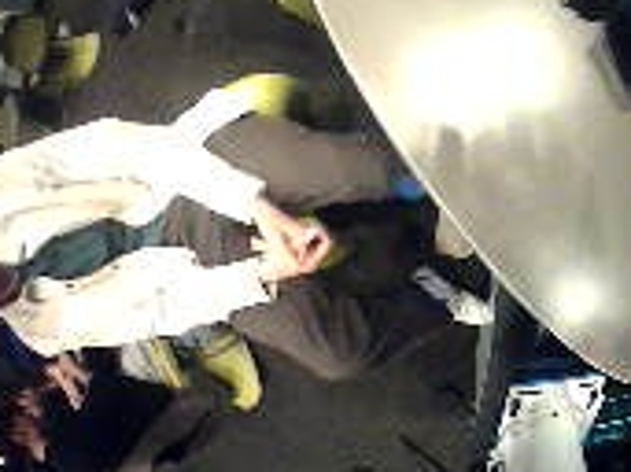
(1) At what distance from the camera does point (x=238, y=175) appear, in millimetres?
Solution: Around 475 millimetres.
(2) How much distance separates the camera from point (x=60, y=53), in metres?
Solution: Around 1.335 metres.
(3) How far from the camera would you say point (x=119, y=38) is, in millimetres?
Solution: Around 1359 millimetres.
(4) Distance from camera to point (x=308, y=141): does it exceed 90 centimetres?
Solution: No.
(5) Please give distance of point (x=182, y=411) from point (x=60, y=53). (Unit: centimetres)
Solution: Around 266.0 centimetres.
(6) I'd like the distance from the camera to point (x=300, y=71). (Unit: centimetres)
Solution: Around 98.9 centimetres.
